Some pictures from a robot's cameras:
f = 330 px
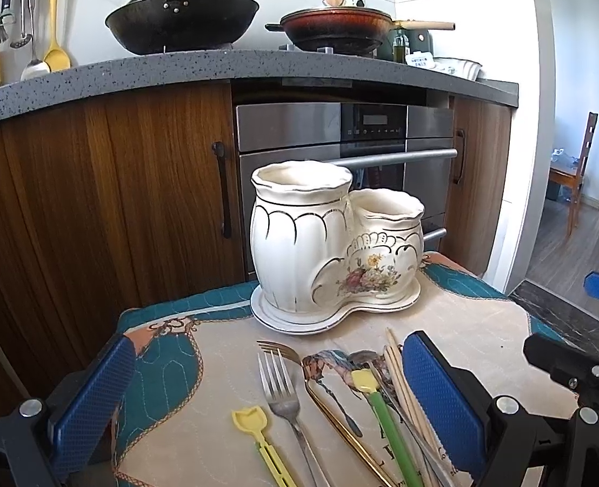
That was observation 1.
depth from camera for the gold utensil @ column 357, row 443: 20.6 cm.
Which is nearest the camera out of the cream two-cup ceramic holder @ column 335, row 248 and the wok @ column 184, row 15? The cream two-cup ceramic holder.
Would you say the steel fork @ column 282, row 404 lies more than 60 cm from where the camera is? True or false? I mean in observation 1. False.
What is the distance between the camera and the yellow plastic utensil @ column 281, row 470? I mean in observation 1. 18.4 cm.
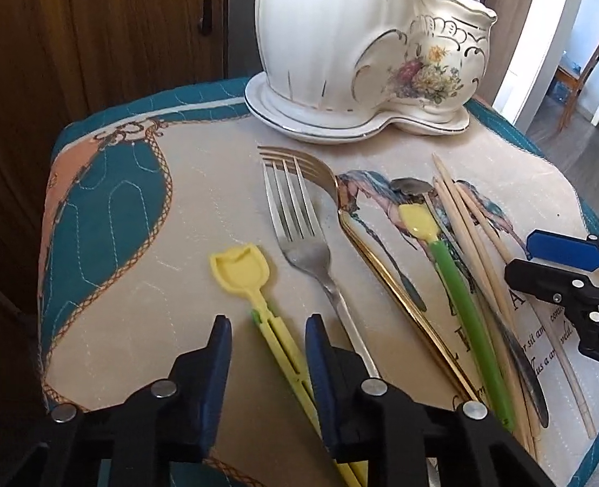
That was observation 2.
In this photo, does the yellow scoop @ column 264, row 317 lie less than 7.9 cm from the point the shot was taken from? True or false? False.
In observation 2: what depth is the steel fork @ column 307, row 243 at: 16.7 cm.
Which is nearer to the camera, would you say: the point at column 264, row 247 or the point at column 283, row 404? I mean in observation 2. The point at column 283, row 404.
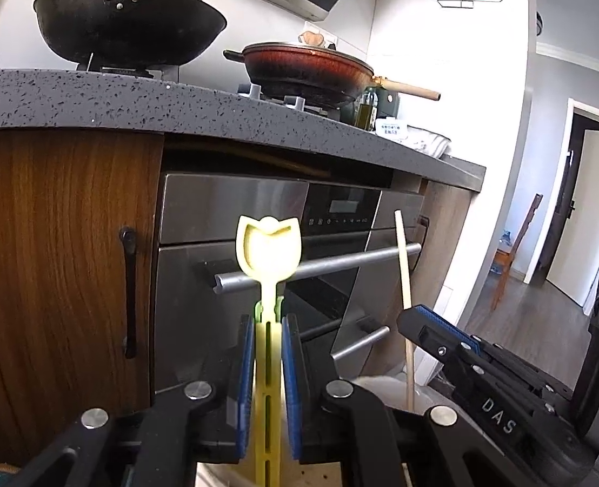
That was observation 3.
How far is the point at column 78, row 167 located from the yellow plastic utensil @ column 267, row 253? 20.1 cm.
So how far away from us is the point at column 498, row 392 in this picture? 11.5 cm.
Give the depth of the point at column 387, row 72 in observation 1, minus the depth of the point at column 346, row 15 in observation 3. -51.5 cm.
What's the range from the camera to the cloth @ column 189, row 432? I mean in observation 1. 20.9 cm.
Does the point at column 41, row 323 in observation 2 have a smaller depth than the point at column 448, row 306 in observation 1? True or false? True.
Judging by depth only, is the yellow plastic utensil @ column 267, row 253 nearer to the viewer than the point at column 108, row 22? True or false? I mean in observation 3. True.
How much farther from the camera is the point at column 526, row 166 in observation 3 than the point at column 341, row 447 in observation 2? 273.6 cm.
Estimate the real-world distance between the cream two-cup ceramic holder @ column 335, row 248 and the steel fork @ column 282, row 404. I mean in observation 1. 13.3 cm.
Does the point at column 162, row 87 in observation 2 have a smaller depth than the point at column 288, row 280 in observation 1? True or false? False.
